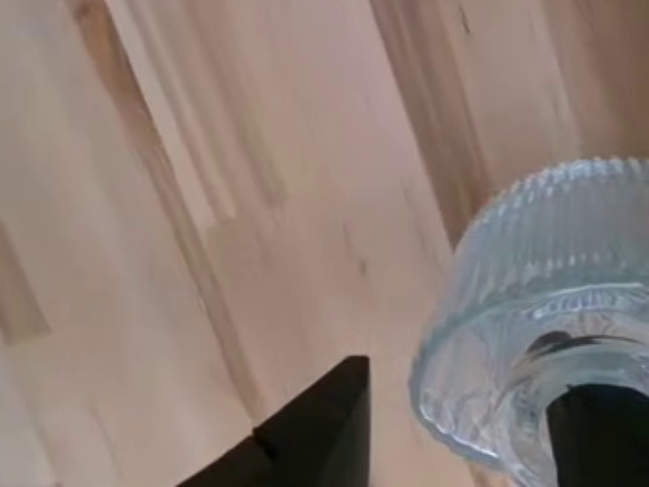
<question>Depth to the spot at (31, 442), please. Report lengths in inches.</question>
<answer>~11.9 in.</answer>
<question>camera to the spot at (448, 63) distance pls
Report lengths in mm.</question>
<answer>~170 mm.</answer>
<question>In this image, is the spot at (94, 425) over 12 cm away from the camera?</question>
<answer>Yep.</answer>
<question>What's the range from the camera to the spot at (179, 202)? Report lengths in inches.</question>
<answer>~8.9 in.</answer>
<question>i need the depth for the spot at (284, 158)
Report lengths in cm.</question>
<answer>~20.1 cm.</answer>
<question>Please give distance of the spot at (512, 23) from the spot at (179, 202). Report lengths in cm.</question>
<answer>~12.7 cm.</answer>
